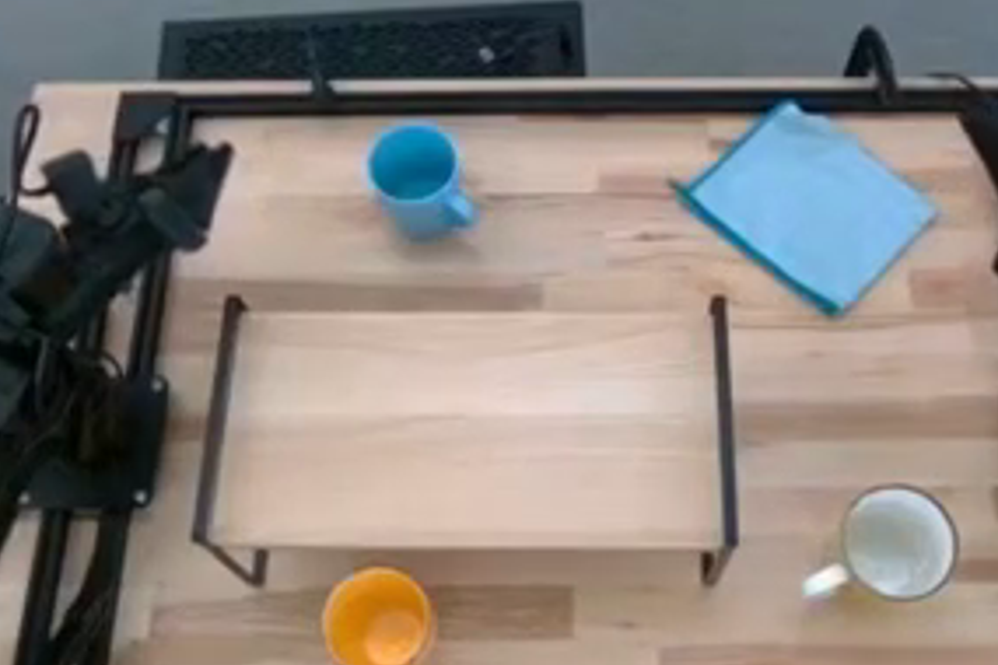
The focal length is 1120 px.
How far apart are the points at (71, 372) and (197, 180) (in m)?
0.190
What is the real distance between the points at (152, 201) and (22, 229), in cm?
9.2
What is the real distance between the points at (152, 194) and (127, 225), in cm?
6.9
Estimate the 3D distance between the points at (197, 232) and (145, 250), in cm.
7.4
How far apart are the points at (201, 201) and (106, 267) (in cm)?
9.0
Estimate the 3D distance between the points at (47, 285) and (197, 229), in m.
0.115
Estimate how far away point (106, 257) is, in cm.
89.3
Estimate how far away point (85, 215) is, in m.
0.887
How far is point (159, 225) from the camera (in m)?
0.856
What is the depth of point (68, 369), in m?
0.920
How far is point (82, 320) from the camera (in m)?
0.892
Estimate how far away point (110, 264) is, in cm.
89.5
